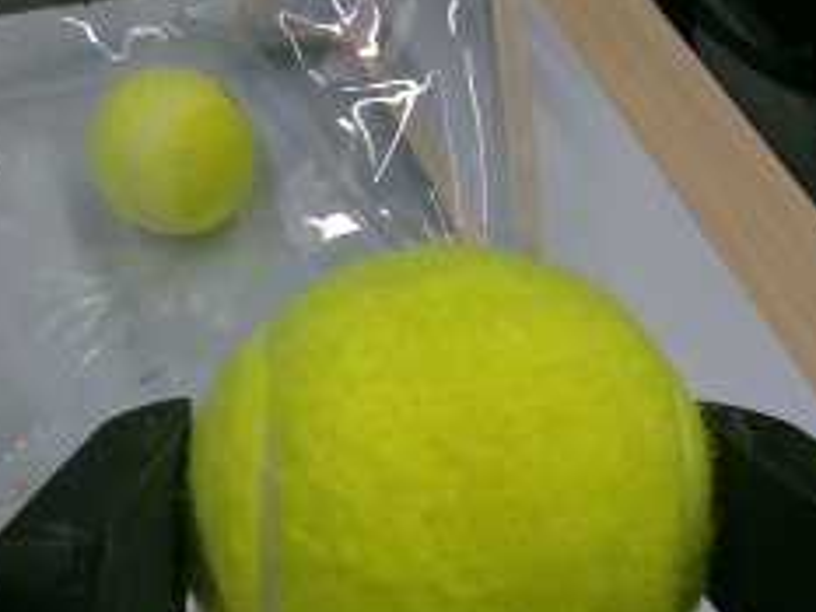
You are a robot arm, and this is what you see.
### Hooking the tennis ball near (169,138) and towing it leftward across the picture would take it which way, away from the centre or toward the centre?
away from the centre

### Which side of centre would the tennis ball appear on in a copy of this photo wrongly mirrored left-to-right twice, right or left?
left

